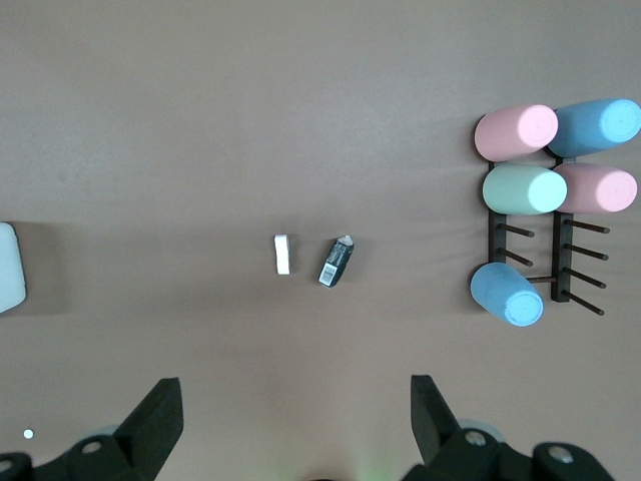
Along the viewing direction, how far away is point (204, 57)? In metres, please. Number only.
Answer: 0.584
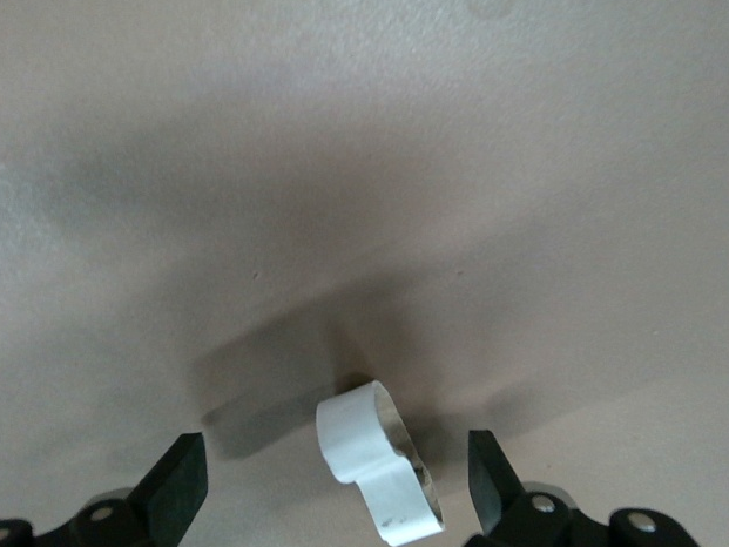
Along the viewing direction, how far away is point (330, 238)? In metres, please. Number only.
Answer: 0.129
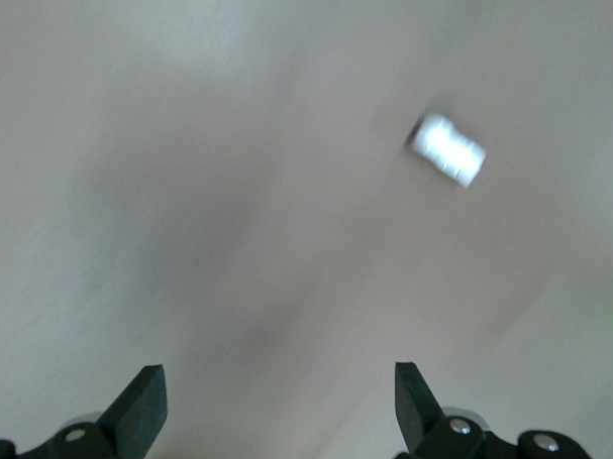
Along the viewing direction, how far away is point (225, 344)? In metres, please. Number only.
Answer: 0.332
